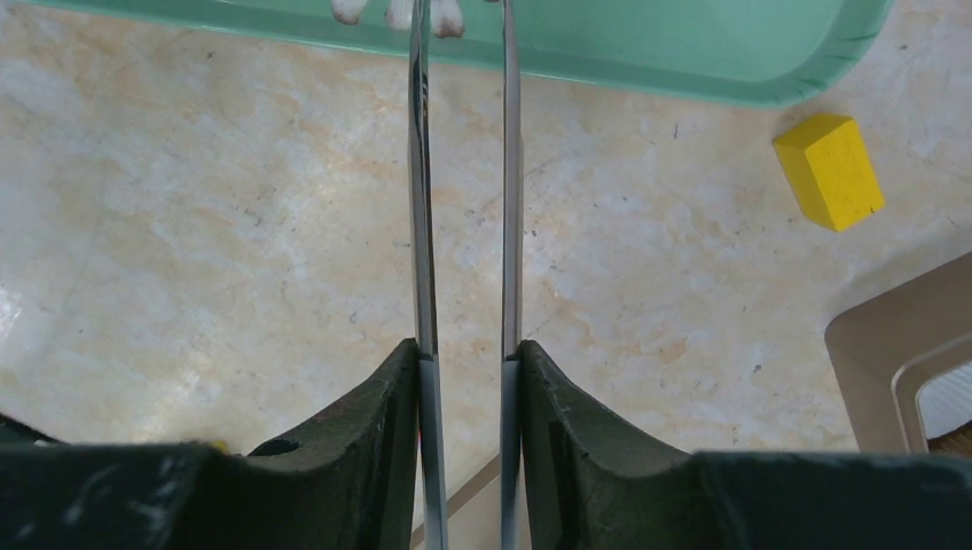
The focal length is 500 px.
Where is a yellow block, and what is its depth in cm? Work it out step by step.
Pixel: (821, 149)
Edge pixels: (807, 119), (855, 223)
Size in the image = √((855 - 807)² + (223 - 119)²) = 115 px
Actual size ≈ 5.5 cm
Depth = focal length × actual size / size in the image = 500 × 5.5 / 115 = 23.9 cm
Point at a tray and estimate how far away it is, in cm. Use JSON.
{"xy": [744, 52], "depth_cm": 22.4}
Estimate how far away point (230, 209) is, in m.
0.244
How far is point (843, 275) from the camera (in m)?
0.278
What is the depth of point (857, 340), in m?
0.273
